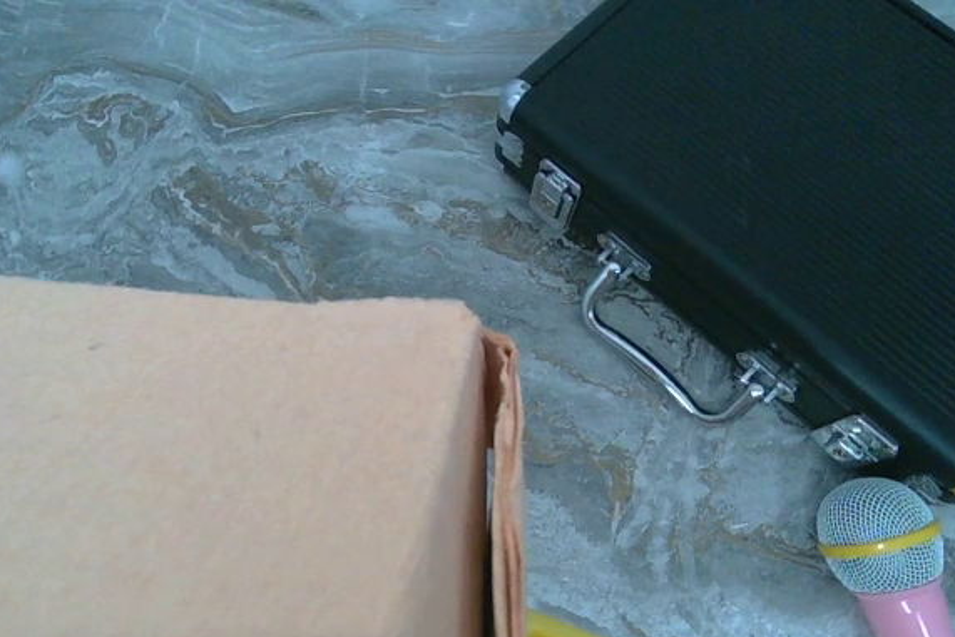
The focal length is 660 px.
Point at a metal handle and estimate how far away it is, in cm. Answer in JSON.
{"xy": [612, 271], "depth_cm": 34.1}
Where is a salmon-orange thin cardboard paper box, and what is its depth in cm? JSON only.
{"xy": [219, 527], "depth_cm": 5.9}
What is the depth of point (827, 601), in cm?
32.7
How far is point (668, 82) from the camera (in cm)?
32.9
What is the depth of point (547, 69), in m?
0.33
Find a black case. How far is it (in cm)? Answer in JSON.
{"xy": [785, 163], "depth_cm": 31.8}
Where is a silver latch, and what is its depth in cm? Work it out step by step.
Pixel: (855, 442)
Edge pixels: (828, 454), (884, 431)
Span in the image = √((884 − 828)² + (454 − 431)²) = 61 px
Physical span ≈ 3.0 cm
Depth = focal length × physical span / span in the image = 660 × 3.0 / 61 = 32.5 cm
